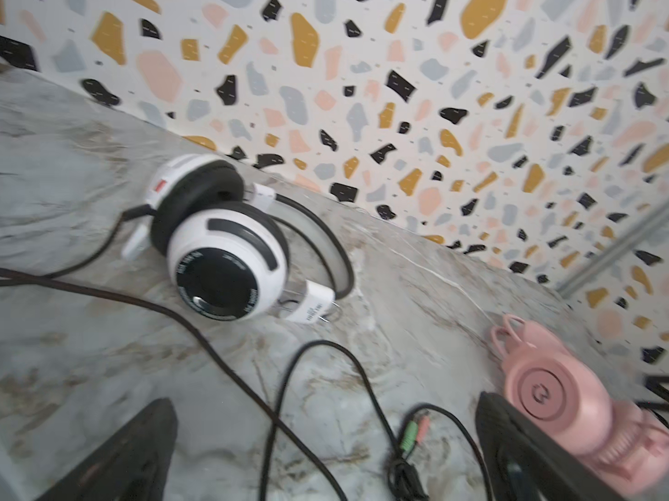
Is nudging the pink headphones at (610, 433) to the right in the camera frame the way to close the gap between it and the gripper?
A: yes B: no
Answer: B
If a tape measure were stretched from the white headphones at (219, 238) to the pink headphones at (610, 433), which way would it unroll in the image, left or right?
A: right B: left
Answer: A
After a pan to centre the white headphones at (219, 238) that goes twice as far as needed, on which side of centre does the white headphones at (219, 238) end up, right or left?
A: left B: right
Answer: B
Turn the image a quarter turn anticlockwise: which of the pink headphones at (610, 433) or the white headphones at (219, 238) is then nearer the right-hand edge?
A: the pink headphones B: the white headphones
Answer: A
